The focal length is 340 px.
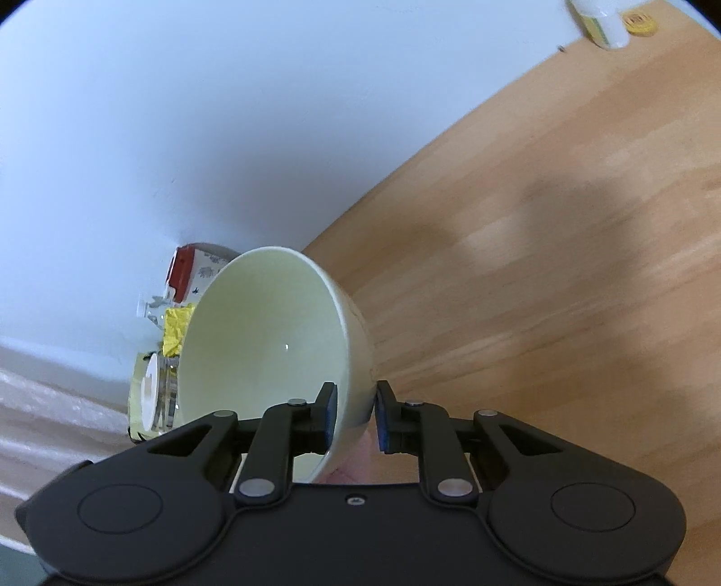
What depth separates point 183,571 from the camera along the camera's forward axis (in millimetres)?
32

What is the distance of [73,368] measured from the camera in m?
0.774

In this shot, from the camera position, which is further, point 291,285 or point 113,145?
point 113,145

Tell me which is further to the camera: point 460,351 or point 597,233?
point 460,351

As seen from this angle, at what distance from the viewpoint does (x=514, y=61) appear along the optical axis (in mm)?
229

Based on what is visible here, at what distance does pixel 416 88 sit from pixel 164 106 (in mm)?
248

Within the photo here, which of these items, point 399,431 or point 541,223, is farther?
point 541,223

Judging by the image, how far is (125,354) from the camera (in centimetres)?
82.7

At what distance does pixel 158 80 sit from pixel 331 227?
0.986ft

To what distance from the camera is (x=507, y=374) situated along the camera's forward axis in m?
0.232

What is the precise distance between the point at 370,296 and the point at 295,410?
27.7cm

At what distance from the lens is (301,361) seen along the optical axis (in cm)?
18.5

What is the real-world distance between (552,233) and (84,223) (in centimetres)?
56.9

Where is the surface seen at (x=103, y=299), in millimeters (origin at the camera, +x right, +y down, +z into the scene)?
(-529, -30, 548)

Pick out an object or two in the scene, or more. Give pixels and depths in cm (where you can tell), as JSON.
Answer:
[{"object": "bowl", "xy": [261, 333], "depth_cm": 18.5}, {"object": "table", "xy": [540, 225], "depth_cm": 22.6}, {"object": "white-lidded jar", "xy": [150, 392], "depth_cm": 50.8}, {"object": "red-and-white box", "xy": [189, 270], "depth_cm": 41.9}, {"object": "white bottle", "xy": [604, 22]}, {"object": "yellow cloth", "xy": [176, 331], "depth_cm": 51.3}]

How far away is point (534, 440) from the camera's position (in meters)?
0.072

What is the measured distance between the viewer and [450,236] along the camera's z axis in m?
0.295

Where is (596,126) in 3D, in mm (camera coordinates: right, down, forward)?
(188, -149, 187)
